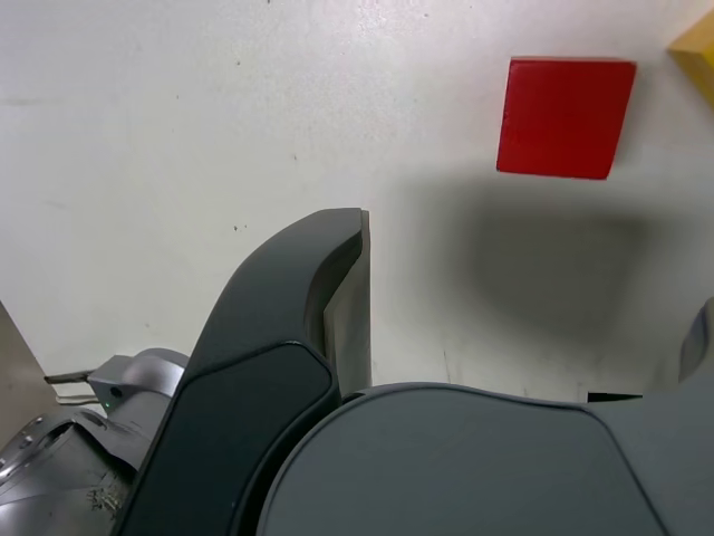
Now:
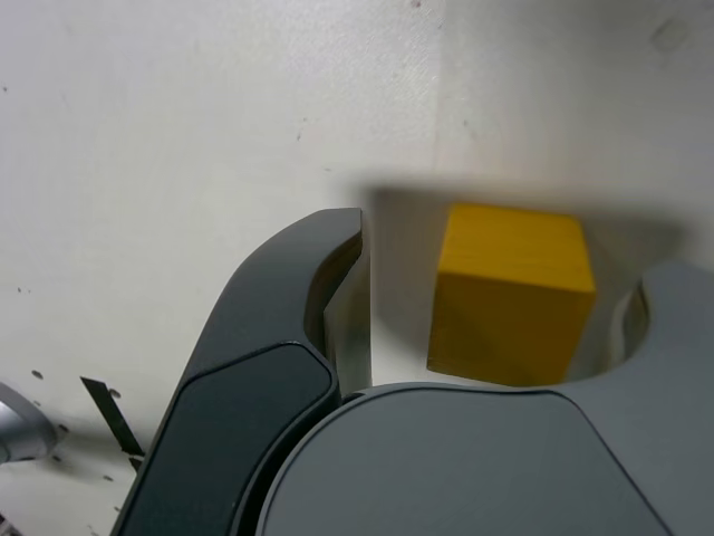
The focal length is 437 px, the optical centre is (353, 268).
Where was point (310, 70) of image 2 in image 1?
out of view
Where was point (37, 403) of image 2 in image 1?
hidden
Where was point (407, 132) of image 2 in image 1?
out of view
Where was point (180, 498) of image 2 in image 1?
on the gripper
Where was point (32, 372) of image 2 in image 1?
hidden
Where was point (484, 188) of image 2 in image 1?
out of view
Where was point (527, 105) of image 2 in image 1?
out of view
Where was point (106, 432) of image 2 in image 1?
hidden
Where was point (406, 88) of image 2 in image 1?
out of view
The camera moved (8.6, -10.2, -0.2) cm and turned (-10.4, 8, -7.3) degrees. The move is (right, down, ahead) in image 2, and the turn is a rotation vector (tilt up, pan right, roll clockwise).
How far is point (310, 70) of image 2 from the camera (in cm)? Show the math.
In image 1: out of view, so can't triangulate
Estimated depth ≈ 13.0 cm
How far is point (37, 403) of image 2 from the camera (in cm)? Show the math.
In image 1: hidden, so can't triangulate
Estimated depth ≈ 33.0 cm
